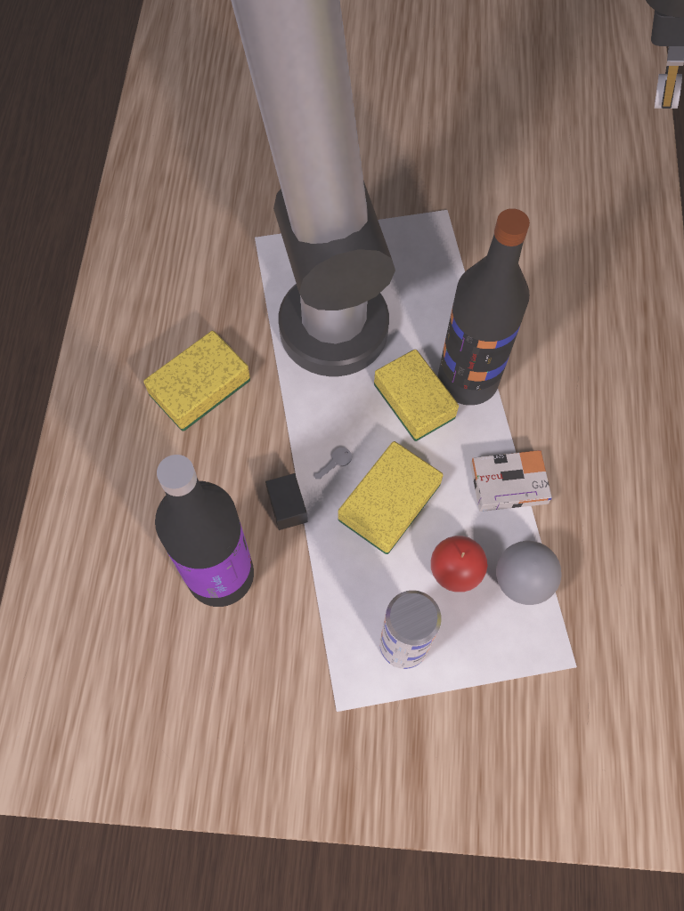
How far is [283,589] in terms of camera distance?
98.5 cm

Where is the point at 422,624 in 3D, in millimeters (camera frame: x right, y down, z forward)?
(76, 160, 832)

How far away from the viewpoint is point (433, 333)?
3.659 ft

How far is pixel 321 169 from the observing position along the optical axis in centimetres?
78.5

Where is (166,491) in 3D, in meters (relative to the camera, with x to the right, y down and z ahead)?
(-0.143, 0.029, 0.721)

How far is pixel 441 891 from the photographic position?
5.458 feet

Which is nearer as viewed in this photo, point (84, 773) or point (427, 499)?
point (84, 773)

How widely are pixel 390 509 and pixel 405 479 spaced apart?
0.130 ft

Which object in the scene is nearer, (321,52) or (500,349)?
(321,52)

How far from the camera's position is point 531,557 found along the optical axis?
3.043 ft

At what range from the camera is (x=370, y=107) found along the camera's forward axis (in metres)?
1.267

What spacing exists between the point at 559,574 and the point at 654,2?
0.547 m

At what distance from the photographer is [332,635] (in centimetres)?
96.2

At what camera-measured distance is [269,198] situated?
1201 millimetres

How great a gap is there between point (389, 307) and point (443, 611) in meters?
0.398

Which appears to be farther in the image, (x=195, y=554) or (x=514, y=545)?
(x=514, y=545)

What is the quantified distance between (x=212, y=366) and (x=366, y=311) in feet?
0.644
